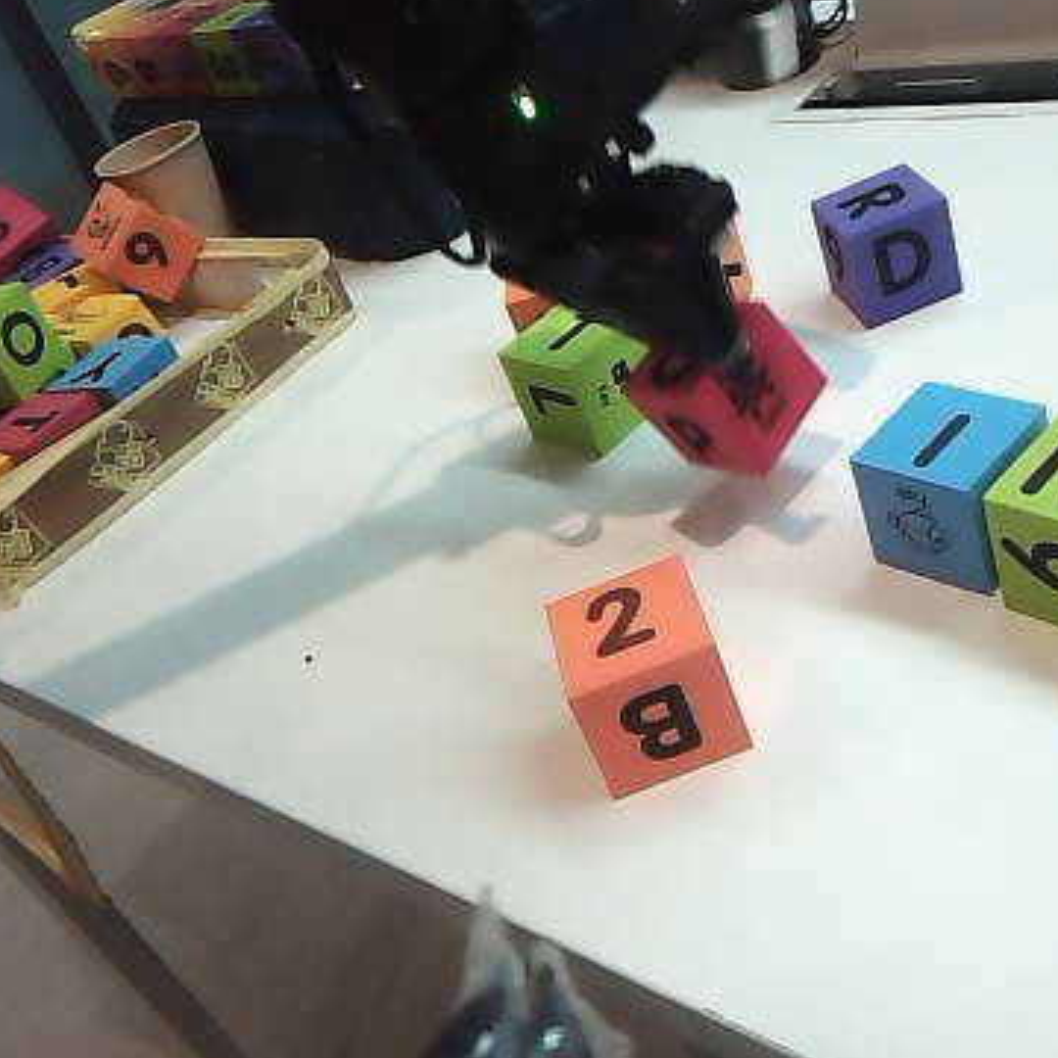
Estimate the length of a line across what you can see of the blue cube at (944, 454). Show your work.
Real size ≈ 6.9 cm
Edge pixels: (909, 573), (964, 390)
Size in the image = √((964 − 909)² + (573 − 390)²) = 191 px
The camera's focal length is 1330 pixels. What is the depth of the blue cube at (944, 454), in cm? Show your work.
Depth = focal length × real size ÷ size in the image = 1330 × 6.9 ÷ 191 = 48.0 cm
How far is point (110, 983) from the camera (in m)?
1.446
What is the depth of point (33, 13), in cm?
302.4
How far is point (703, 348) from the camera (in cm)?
47.6
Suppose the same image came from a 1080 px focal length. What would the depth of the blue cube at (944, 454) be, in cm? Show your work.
Depth = focal length × real size ÷ size in the image = 1080 × 6.9 ÷ 191 = 39.0 cm
